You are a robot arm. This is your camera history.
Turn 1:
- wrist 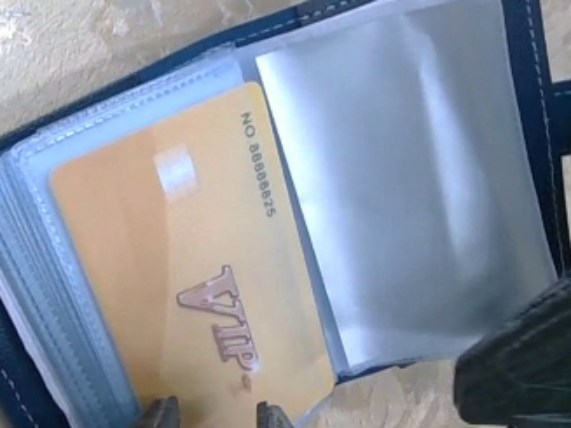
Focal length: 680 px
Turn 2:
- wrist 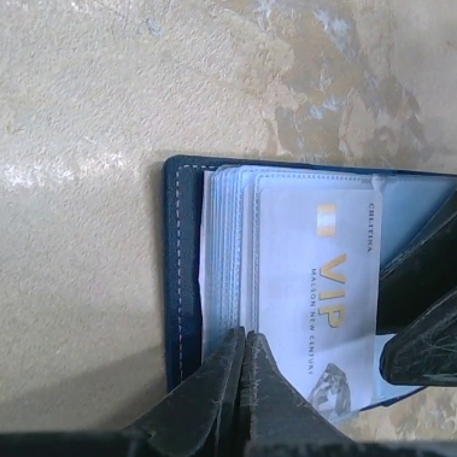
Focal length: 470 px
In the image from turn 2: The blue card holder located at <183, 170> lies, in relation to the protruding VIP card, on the left side of it in the image.
